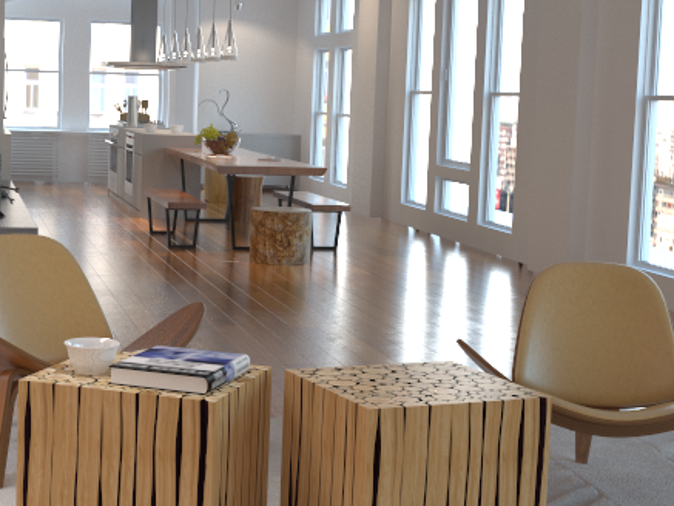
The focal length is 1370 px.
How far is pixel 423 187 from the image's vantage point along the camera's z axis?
13498 mm

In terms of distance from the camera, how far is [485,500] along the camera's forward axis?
3623 millimetres

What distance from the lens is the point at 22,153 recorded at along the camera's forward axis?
699 inches

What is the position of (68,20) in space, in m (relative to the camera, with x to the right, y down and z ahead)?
(-3.53, -3.06, 17.71)

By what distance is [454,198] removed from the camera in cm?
1270

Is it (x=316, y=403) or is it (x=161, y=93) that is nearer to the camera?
(x=316, y=403)

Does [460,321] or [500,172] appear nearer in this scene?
[460,321]

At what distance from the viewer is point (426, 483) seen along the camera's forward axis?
354cm

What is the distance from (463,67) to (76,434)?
370 inches

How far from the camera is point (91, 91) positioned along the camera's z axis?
18001 mm

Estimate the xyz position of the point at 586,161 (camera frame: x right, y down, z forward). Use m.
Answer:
(1.76, -0.65, 9.90)

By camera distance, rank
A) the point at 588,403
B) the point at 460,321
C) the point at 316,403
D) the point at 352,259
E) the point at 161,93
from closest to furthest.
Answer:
1. the point at 316,403
2. the point at 588,403
3. the point at 460,321
4. the point at 352,259
5. the point at 161,93

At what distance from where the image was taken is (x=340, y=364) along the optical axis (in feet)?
21.7

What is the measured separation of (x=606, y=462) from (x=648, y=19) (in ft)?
15.9

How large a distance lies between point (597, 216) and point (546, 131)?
862mm

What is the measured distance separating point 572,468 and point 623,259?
4.71 meters

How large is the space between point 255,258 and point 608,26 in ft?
9.95

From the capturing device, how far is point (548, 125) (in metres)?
10.3

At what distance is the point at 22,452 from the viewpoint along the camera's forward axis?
357 centimetres

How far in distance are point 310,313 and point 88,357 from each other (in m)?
4.47

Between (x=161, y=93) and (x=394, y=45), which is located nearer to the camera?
(x=394, y=45)

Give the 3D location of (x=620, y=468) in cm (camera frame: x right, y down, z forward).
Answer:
(100, 76, 499)

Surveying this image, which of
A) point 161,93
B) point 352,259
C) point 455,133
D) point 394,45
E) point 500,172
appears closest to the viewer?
point 352,259
